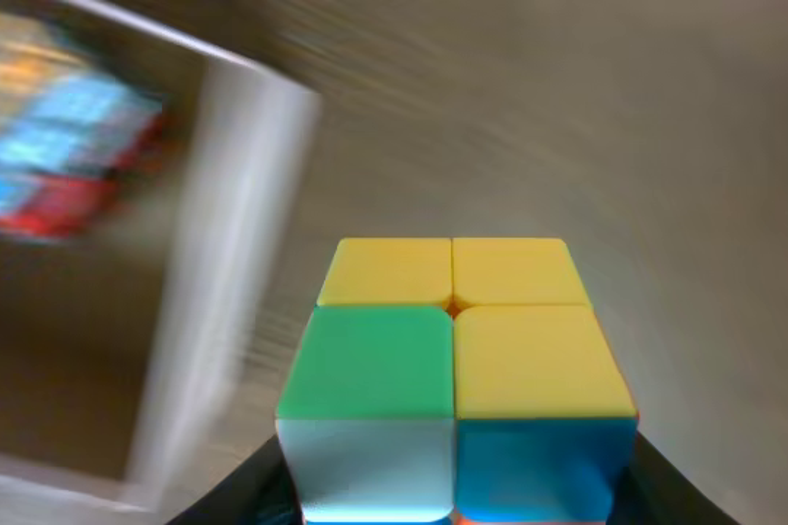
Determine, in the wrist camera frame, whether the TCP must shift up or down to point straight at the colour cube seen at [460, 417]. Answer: up
